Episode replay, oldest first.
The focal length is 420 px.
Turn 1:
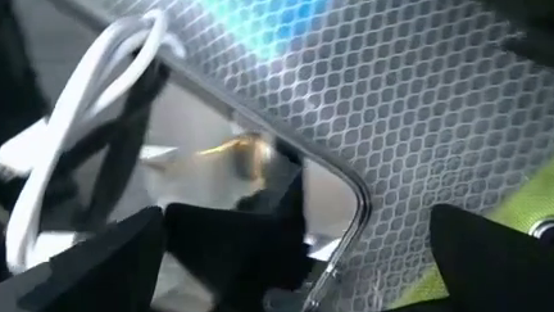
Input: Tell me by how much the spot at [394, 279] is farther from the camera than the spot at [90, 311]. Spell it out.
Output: six centimetres
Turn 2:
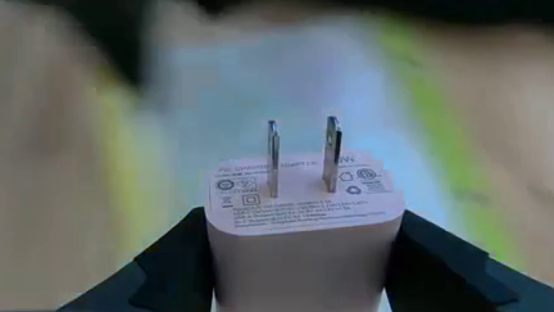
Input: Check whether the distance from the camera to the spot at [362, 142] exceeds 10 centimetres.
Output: yes
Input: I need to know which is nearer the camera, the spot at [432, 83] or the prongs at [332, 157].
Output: the prongs at [332, 157]
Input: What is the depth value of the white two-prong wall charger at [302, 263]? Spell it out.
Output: eight centimetres
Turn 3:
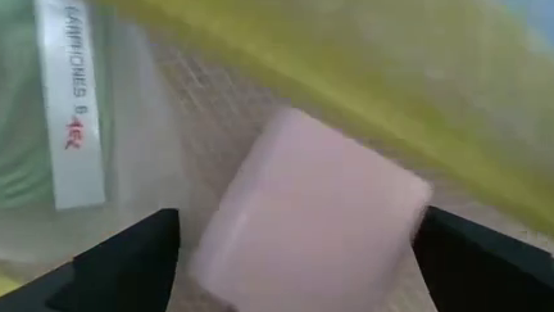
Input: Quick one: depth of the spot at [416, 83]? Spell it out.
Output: twelve centimetres
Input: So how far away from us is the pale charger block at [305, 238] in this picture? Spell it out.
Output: nine centimetres
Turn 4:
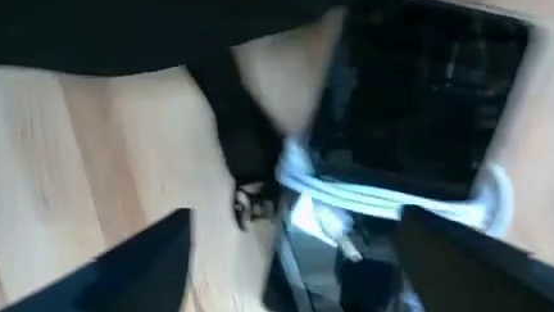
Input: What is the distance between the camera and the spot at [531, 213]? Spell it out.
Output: eighteen centimetres
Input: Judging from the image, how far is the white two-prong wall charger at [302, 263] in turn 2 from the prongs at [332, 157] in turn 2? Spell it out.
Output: two centimetres
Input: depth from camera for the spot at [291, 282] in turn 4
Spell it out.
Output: twenty centimetres
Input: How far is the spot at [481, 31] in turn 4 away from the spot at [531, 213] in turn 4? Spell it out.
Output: eight centimetres
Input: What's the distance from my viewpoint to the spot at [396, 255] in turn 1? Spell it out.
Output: thirteen centimetres
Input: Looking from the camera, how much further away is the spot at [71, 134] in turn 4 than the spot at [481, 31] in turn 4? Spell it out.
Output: five centimetres
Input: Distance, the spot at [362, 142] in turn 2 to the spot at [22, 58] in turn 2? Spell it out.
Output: twenty-eight centimetres
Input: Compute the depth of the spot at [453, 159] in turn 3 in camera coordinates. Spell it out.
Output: eleven centimetres
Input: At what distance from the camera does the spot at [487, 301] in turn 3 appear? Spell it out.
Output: eight centimetres
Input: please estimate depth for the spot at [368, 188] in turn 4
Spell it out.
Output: eighteen centimetres
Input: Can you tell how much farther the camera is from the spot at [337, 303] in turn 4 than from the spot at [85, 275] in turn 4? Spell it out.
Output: thirteen centimetres
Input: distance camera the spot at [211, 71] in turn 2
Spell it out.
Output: thirty-two centimetres
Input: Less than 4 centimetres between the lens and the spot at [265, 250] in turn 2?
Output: no
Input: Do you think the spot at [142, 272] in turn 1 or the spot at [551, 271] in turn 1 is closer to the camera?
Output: the spot at [551, 271] in turn 1
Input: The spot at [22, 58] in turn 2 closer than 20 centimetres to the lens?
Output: no
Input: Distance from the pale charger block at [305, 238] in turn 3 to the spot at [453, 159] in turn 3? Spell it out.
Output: five centimetres
